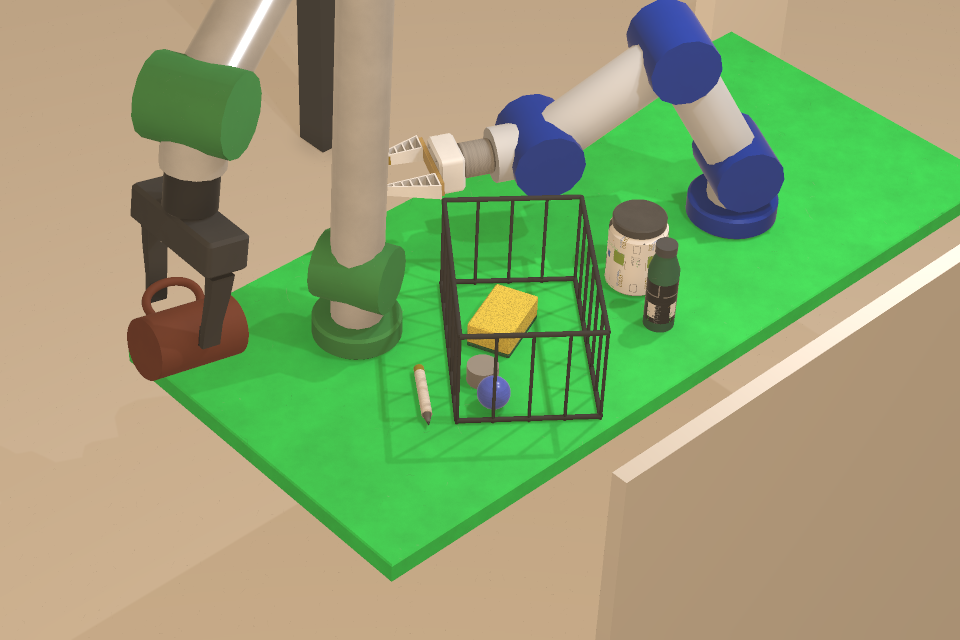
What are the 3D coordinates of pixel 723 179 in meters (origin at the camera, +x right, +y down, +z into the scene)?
(0.342, -0.197, 3.026)

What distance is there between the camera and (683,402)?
4.197 m

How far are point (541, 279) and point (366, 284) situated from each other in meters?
0.312

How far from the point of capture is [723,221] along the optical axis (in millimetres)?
3076

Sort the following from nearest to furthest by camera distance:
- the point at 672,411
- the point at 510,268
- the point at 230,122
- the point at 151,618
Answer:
the point at 230,122, the point at 510,268, the point at 151,618, the point at 672,411

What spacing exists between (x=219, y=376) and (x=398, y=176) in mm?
1943

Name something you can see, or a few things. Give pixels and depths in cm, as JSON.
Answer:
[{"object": "sponge", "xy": [503, 318], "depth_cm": 288.5}, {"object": "mug", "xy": [179, 334], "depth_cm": 229.4}]

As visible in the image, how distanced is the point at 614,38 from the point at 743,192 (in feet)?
7.196

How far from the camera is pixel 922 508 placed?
2.702 m

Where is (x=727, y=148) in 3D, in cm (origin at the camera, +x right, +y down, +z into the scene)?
(34.6, -24.0, 301.3)

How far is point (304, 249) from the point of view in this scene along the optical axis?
4.524 metres

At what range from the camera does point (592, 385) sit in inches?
111.71

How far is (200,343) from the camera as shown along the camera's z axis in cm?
230.0

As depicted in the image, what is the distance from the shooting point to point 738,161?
301.2 centimetres

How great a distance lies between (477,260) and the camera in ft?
9.752

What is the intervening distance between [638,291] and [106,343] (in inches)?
63.58

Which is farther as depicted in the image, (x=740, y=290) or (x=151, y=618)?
(x=151, y=618)

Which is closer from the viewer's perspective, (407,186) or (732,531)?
(732,531)
